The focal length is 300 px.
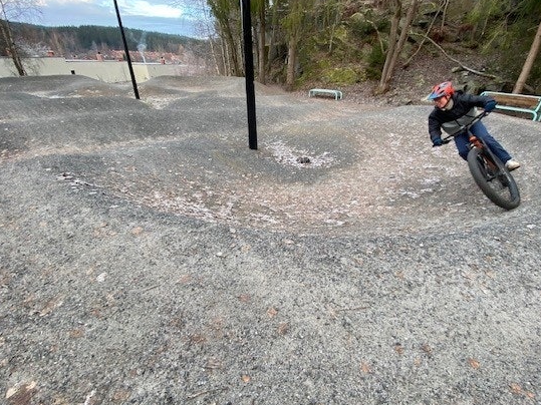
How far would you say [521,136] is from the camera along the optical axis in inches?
299

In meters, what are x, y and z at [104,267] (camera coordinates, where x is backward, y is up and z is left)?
(-3.42, -0.74, 1.87)

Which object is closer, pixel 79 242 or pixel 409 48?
pixel 79 242

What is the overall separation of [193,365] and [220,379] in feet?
0.87

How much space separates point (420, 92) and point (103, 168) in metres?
15.7

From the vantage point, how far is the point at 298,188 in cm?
698

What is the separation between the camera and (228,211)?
220 inches

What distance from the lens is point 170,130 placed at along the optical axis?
35.3 feet

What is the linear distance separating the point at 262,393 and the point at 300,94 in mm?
20170

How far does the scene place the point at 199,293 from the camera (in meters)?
3.05

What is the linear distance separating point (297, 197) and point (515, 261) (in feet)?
13.2

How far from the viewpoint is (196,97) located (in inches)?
655

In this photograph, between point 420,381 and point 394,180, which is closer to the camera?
point 420,381

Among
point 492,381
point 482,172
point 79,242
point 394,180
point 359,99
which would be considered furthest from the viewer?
point 359,99

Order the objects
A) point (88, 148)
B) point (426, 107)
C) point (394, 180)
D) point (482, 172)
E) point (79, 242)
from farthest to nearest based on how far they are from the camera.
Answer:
1. point (426, 107)
2. point (88, 148)
3. point (394, 180)
4. point (482, 172)
5. point (79, 242)

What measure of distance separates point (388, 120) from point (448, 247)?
28.1ft

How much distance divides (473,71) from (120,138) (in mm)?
16058

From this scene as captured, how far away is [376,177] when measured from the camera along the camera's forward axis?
289 inches

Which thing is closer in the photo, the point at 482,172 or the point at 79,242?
the point at 79,242

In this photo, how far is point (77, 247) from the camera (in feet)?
12.3

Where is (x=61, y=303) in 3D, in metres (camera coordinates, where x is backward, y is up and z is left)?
(-3.00, -1.00, 2.06)

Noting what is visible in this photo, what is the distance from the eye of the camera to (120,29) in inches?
545

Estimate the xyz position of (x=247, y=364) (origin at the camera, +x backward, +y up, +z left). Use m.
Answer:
(-2.39, -1.32, 0.18)
